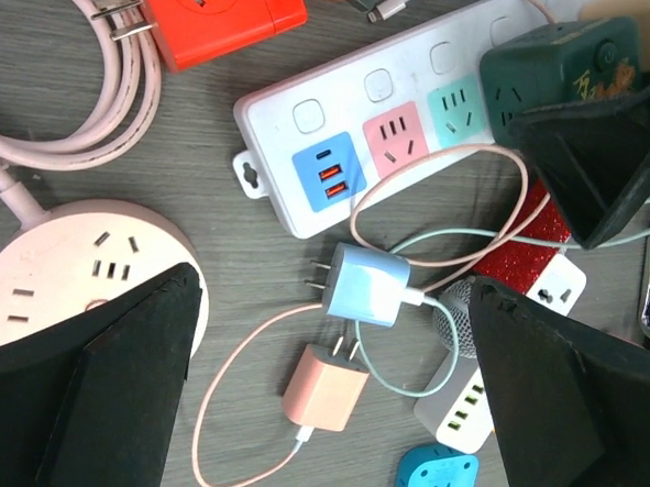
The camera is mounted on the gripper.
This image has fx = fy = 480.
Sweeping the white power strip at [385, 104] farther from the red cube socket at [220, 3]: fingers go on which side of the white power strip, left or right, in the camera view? Left
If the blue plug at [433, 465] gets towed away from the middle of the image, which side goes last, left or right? Left
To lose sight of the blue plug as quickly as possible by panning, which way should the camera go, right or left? Left
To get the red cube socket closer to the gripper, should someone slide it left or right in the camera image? Right
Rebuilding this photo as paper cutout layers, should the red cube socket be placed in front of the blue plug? Yes
